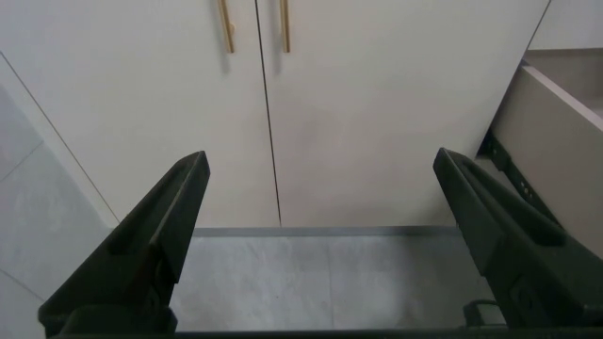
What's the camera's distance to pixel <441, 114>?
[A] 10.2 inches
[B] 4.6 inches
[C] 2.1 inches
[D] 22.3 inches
D
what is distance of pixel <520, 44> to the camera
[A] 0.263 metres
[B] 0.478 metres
B
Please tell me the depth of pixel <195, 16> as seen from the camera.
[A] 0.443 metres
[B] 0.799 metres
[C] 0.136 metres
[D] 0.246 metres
A
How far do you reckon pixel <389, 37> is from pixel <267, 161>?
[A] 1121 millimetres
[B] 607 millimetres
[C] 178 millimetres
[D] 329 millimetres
D
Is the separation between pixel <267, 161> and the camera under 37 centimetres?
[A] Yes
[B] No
B
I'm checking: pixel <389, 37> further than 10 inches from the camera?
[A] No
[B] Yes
B
